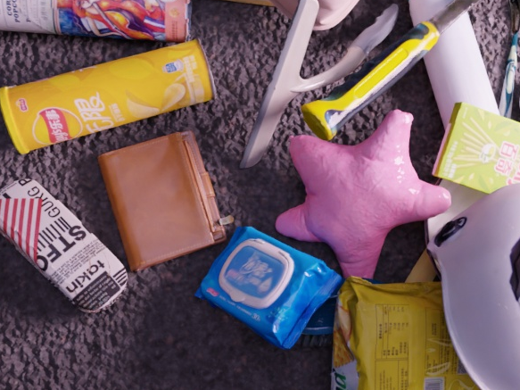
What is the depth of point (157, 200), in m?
0.858
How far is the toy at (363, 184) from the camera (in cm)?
87.4
